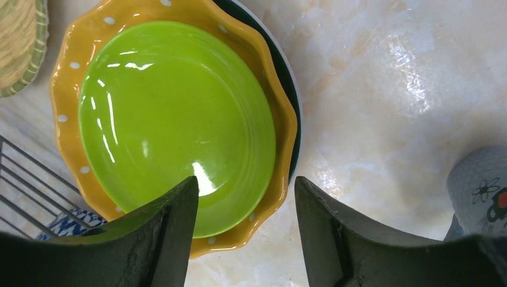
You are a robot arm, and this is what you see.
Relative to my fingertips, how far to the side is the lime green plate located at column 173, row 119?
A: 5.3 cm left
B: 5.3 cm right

A: 5.3 cm left

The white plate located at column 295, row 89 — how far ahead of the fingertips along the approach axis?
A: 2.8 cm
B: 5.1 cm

B: 5.1 cm

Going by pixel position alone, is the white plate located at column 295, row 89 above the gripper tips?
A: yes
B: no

A: yes

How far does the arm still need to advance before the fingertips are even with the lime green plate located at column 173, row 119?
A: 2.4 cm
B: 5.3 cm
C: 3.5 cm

B: 5.3 cm

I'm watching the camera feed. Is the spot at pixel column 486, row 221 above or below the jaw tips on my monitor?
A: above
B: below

B: below

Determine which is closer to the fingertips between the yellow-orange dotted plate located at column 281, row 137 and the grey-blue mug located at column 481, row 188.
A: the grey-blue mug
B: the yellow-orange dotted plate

B: the yellow-orange dotted plate

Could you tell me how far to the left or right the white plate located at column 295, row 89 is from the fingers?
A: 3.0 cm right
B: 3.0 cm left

A: 3.0 cm right

